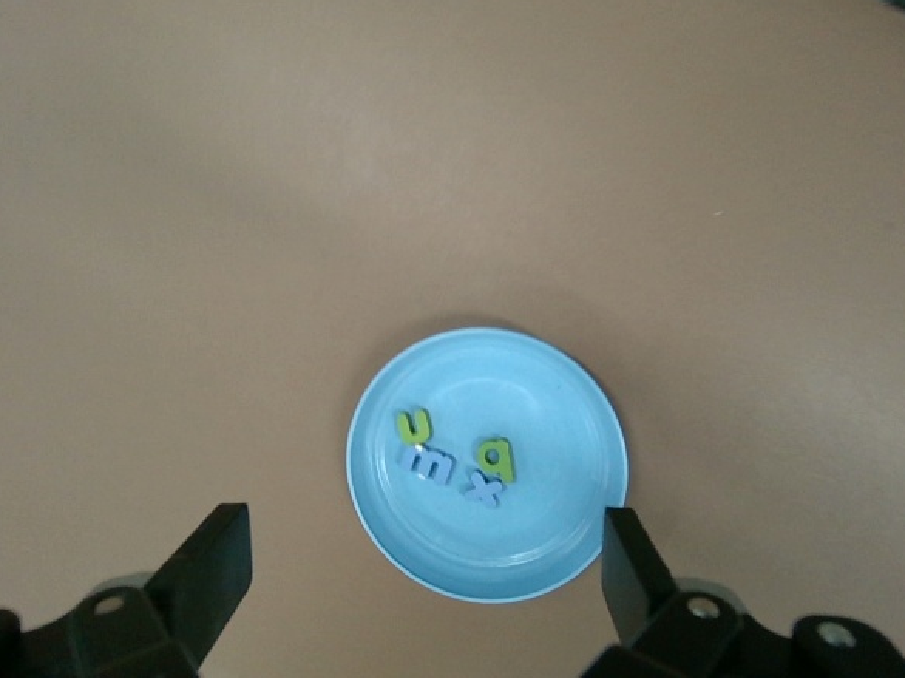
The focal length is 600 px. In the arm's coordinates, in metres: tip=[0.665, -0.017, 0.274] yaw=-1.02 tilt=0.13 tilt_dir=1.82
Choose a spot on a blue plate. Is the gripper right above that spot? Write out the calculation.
Blue plate: at (487, 383)
Spot straight below the gripper: (497, 380)
Error right in the picture: about -0.007 m
Error up in the picture: about -0.002 m
Picture right, in the arm's axes = (cos(yaw), sin(yaw)) = (cos(-1.02), sin(-1.02)) = (0.523, -0.852)
Picture up, in the arm's axes = (-sin(yaw), cos(yaw)) = (0.852, 0.523)
Move = error right * picture right + error up * picture up = -0.007 * (0.523, -0.852) + (-0.002) * (0.852, 0.523) = (-0.005, 0.005) m
Goal = tip + move = (0.665, -0.017) + (-0.005, 0.005) = (0.660, -0.012) m
Length of the move = sqrt((-0.005)^2 + 0.005^2) = 0.007 m
Lined up (within 0.02 m)? 0.007 < 0.02, so yes
